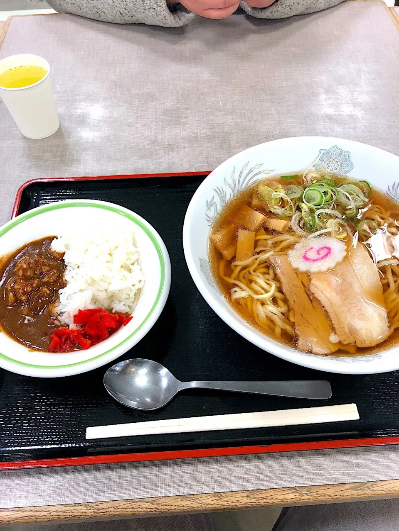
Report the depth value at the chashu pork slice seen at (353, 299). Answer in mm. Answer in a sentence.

The chashu pork slice seen at (353, 299) appears at a camera distance of 410 mm.

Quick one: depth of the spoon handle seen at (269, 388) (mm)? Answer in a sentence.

The scene depth at the spoon handle seen at (269, 388) is 379 mm.

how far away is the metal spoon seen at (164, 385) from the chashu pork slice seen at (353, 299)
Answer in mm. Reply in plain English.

Straight-line distance, the chashu pork slice seen at (353, 299) to the metal spoon seen at (164, 385): 167 mm.

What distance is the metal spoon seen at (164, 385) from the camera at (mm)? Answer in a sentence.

Measured from the camera, the metal spoon seen at (164, 385) is 385 mm away.

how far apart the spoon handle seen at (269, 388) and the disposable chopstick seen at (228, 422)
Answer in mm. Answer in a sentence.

In the real scene, the spoon handle seen at (269, 388) and the disposable chopstick seen at (228, 422) are separated by 41 mm, point to point.

